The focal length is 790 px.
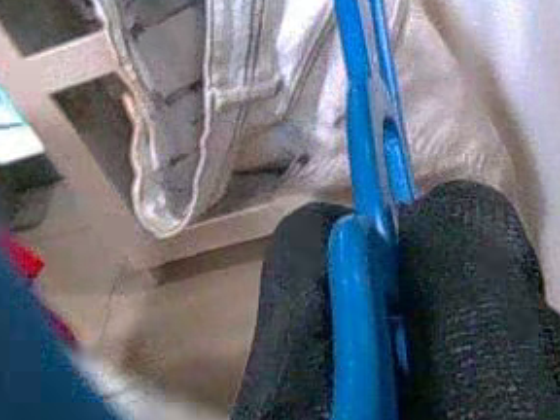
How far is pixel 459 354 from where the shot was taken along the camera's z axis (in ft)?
0.22

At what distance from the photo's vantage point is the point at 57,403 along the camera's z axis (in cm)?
5.1

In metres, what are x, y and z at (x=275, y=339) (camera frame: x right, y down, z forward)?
(0.000, 0.011, 0.069)

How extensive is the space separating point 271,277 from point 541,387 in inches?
1.17

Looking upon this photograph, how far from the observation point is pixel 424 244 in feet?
0.27

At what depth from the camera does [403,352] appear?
0.07 metres

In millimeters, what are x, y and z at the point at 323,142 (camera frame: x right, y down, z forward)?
(30, -46, 534)

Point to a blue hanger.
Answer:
[356, 107]

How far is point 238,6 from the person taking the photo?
17.48 inches

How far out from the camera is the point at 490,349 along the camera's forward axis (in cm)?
6.5

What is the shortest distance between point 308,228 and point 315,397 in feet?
0.08

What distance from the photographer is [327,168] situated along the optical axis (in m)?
0.56

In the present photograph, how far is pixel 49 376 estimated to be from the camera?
0.174 feet
